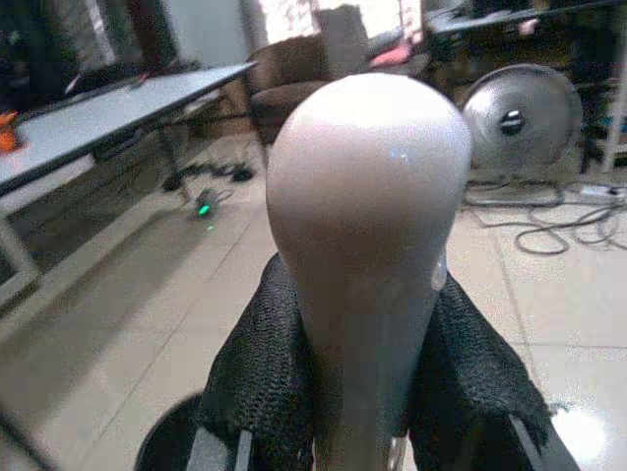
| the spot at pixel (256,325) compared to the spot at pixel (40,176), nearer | the spot at pixel (256,325) |
